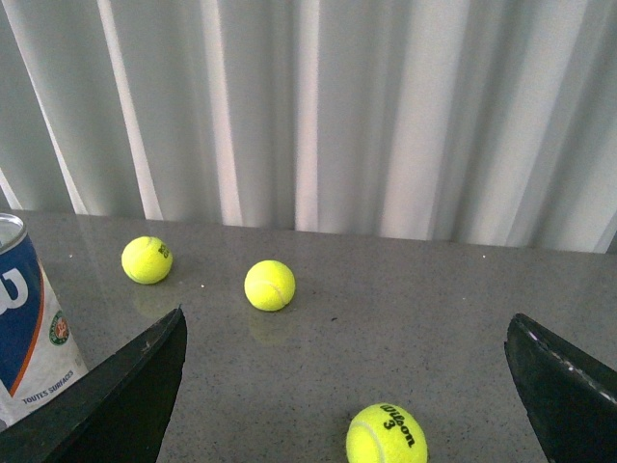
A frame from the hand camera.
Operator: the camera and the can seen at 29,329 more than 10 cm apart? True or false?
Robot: True
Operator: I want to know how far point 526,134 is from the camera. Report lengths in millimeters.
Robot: 588 mm
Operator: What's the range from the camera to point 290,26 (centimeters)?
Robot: 55.8 cm
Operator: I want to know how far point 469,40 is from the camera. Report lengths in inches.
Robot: 21.1 in
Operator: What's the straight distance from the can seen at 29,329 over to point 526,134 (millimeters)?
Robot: 660 mm
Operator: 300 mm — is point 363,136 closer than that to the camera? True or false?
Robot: False
